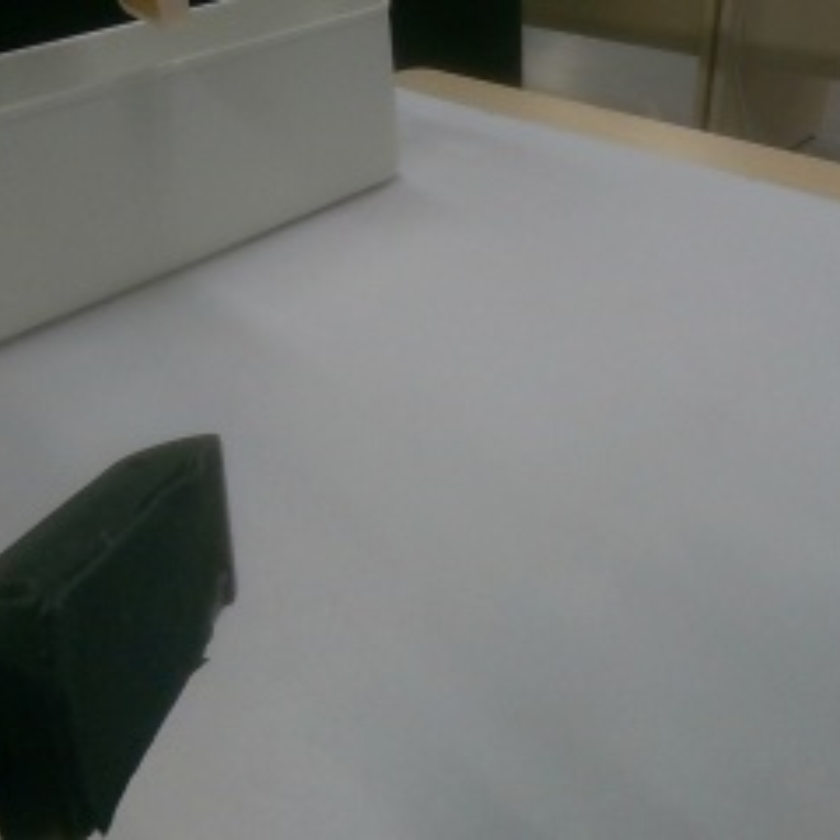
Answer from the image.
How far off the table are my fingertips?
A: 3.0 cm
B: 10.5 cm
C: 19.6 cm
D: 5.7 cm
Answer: B
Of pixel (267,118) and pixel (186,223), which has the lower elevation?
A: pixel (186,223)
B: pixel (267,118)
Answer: A
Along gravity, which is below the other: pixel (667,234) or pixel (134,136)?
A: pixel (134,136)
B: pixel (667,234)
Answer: B
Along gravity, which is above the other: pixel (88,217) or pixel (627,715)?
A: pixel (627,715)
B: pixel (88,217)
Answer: B
